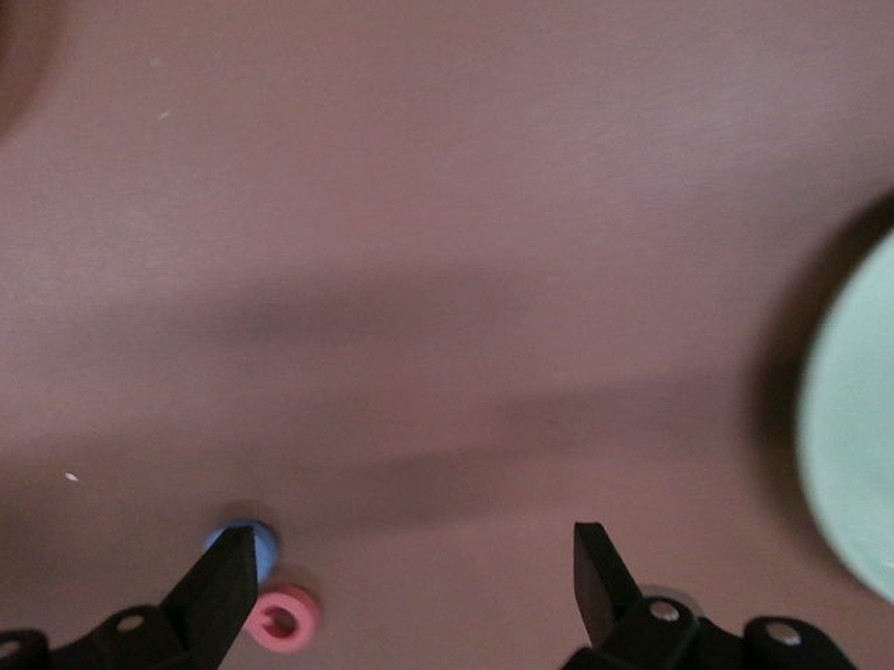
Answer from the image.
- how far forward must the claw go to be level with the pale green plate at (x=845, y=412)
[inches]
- The pale green plate at (x=845, y=412) is 2.3 in ahead.
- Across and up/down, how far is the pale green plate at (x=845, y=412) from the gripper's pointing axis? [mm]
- The alignment correction needed for the pale green plate at (x=845, y=412) in the gripper's own frame is 175 mm to the right and 22 mm up.
